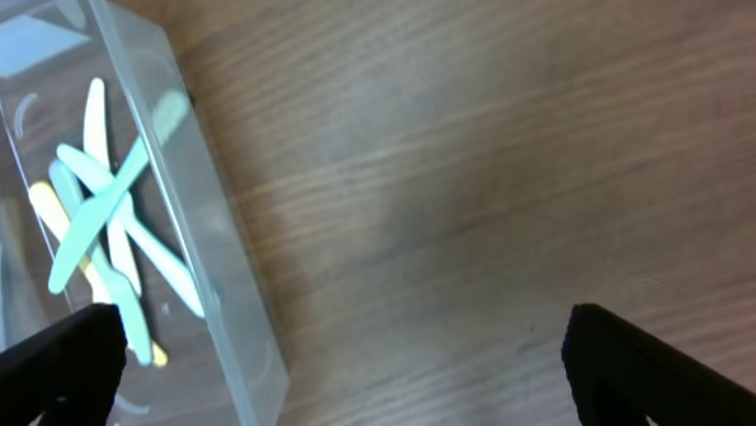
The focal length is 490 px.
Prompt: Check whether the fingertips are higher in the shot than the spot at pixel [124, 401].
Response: yes

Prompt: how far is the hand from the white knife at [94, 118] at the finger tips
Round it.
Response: about 34 centimetres

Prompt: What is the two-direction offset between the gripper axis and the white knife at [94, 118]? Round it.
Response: left: 19 centimetres and down: 6 centimetres

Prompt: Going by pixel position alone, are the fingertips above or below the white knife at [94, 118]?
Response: below

